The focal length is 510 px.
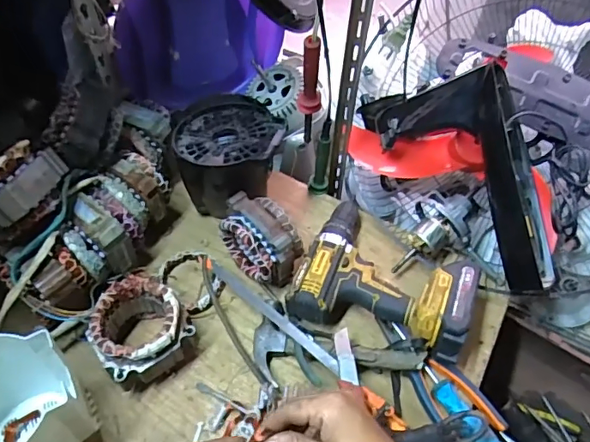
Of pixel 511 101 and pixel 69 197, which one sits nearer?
pixel 69 197

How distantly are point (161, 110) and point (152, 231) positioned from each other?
0.563 ft

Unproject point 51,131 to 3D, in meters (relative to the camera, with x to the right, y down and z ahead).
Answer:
(-0.287, -0.106, 0.599)

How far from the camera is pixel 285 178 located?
0.782m

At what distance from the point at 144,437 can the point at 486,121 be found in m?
0.547

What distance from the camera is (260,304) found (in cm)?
63.8

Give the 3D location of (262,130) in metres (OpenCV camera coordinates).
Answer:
(-0.041, -0.115, 0.646)

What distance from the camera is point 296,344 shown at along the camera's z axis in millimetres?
607

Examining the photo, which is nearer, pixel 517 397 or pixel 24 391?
pixel 24 391

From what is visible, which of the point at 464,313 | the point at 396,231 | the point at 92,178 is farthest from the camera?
the point at 396,231

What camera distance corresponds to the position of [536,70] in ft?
2.358

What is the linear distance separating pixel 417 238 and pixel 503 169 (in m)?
0.139

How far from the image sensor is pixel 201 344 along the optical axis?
2.082 feet

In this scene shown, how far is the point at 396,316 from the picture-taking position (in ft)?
1.987

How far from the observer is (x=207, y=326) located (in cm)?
65.0

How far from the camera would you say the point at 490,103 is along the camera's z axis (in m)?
0.613

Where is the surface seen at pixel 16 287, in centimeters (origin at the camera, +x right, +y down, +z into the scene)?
(-30.3, 7.2, 55.2)

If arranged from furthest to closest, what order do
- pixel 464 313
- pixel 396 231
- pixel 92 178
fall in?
pixel 396 231 → pixel 92 178 → pixel 464 313

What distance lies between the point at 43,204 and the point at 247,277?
0.869ft

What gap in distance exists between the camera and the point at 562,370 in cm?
80.6

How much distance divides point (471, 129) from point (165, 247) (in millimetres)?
440

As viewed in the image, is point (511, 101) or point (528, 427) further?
point (528, 427)

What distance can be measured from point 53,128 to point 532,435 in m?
0.823
